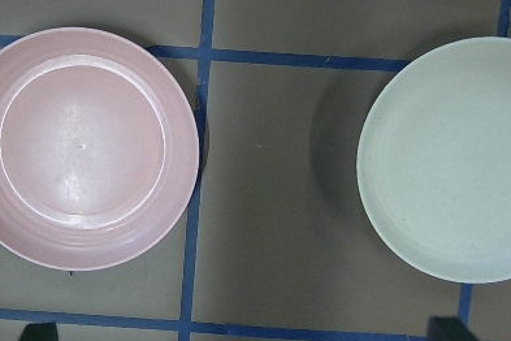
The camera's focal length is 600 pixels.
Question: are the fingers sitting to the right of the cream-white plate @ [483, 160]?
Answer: no

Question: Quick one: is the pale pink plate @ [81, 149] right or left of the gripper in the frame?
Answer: left

